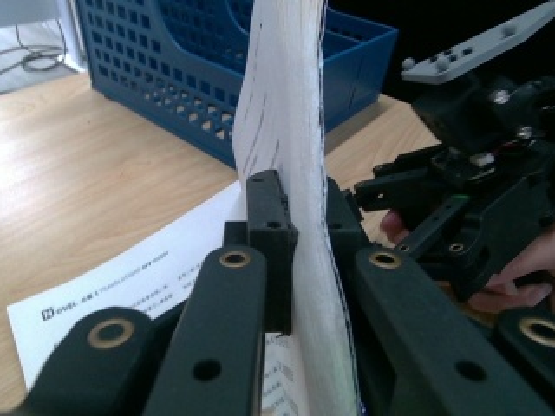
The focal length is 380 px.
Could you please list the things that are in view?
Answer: In view are black gripper jaws, printed pages, a plastic basket, a wooden tabletop, another mechanical device, part of a person's hand and some cables on the floor.
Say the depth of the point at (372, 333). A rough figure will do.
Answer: 76 mm
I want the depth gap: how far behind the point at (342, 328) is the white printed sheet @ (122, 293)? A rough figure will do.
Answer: 159 mm
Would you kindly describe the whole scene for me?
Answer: A black gripper is holding a thin, upright stack of paper or an open book by its pages above a wooden surface. Printed pages lie beneath it, and a plastic basket with a perforated side stands behind. On the right, a hand is partly visible by another black mechanical device with a grey piece on top.
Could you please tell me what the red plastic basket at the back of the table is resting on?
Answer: The basket is actually blue, and it is resting on a light wooden table.
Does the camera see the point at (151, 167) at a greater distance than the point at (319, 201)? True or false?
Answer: true
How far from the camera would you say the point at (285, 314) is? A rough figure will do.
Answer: 88 mm
